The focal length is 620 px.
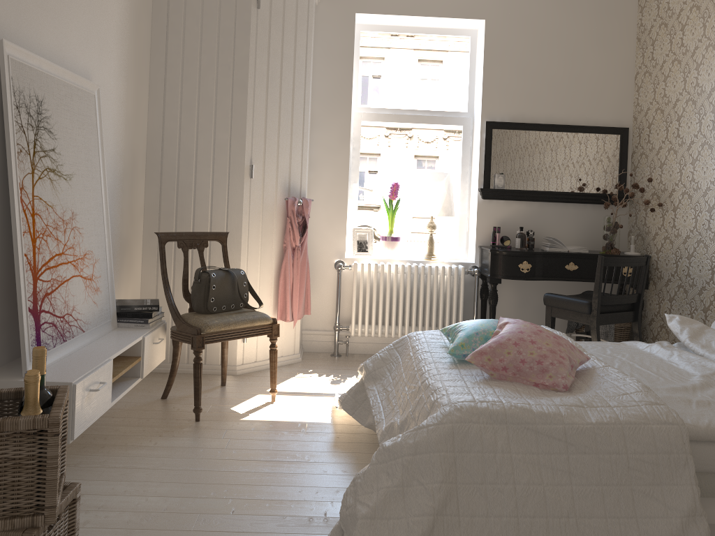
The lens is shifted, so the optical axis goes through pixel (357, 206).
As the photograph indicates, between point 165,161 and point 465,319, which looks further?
point 465,319

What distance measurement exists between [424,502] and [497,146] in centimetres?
323

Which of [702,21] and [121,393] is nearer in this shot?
[121,393]

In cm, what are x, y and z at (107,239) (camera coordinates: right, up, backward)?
(-119, -16, -294)

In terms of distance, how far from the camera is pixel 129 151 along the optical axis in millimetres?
3503

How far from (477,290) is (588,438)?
8.74 ft

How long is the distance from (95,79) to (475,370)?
2.21 m

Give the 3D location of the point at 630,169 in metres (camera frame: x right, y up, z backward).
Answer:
(2.01, 0.27, -4.54)

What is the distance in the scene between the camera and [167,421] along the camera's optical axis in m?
2.98

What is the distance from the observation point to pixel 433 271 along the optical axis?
4380mm

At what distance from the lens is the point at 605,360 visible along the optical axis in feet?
8.46

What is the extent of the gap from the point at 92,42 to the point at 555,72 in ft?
10.3

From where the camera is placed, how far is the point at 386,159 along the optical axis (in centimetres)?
475

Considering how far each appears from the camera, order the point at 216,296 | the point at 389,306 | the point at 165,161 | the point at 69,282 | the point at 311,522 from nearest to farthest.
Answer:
the point at 311,522 → the point at 69,282 → the point at 216,296 → the point at 165,161 → the point at 389,306

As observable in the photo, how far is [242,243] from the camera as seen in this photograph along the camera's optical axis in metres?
3.83

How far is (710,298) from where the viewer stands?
3509 mm

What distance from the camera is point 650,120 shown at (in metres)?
4.28

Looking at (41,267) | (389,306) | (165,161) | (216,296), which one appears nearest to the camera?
(41,267)

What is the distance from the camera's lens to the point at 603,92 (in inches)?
178

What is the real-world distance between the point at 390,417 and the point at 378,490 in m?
0.70

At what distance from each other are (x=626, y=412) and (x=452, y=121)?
3.19m

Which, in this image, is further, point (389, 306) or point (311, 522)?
point (389, 306)

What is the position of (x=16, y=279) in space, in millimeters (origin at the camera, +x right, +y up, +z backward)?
(-1174, -253, -2121)
